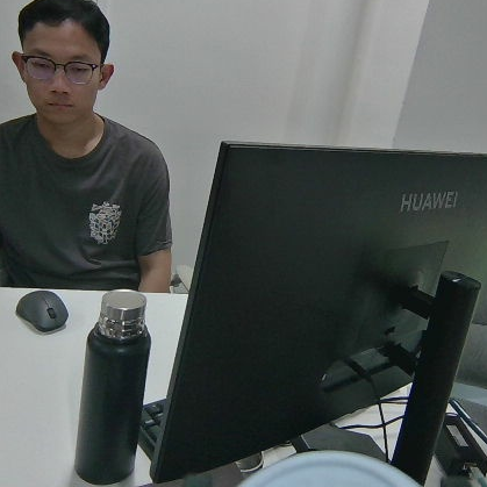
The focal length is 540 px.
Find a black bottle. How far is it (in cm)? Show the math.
Pixel: (119, 344)
Opposite edges: (83, 383), (143, 391)
Size in pixels = sqrt((143 - 83)**2 + (391 - 383)**2) = 61 px
Actual size ~ 6.6 cm
Distance = focal length * actual size / size in pixels = 540 * 6.6 / 61 = 58.4 cm
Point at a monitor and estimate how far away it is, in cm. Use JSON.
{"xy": [328, 248], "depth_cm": 48.1}
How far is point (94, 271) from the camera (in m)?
1.265
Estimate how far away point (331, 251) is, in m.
0.487
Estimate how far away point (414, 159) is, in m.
0.523
